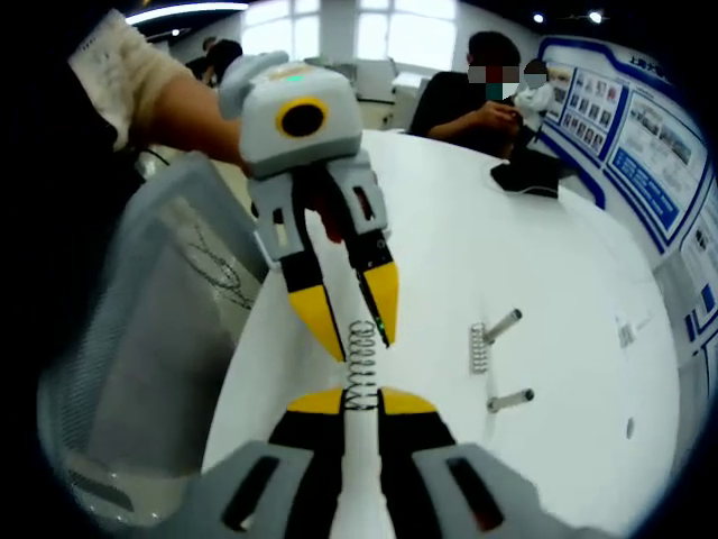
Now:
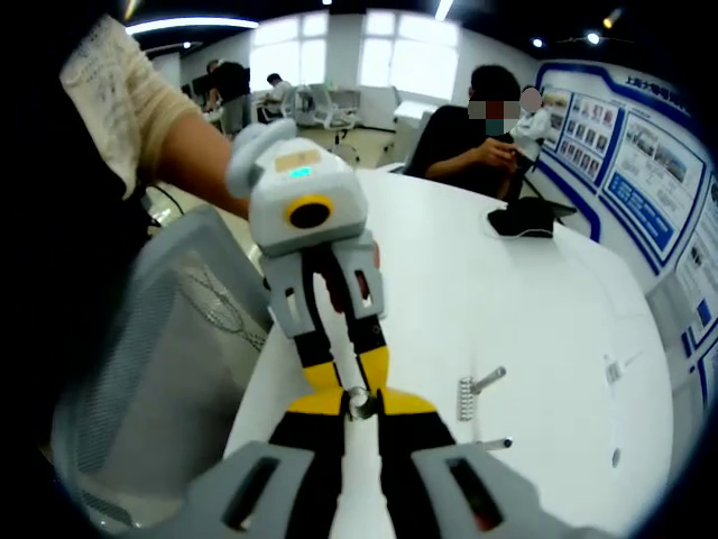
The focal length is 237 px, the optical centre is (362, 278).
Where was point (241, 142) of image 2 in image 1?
[233, 68]
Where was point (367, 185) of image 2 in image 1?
[365, 143]
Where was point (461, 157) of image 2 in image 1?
[461, 120]
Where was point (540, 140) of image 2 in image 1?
[542, 112]
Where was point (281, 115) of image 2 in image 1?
hidden
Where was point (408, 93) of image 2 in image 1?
[406, 65]
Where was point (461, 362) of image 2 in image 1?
[471, 308]
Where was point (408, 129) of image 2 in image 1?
[407, 99]
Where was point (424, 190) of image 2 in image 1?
[425, 146]
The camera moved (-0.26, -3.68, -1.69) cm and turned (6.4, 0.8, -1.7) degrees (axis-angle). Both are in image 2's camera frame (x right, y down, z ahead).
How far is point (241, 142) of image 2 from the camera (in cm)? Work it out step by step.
In image 1: (233, 68)
Lens distortion: too large to triangulate
Depth ≈ 11.3 cm
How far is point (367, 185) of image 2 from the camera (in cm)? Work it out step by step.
In image 1: (365, 143)
Lens distortion: too large to triangulate
Depth ≈ 53.9 cm
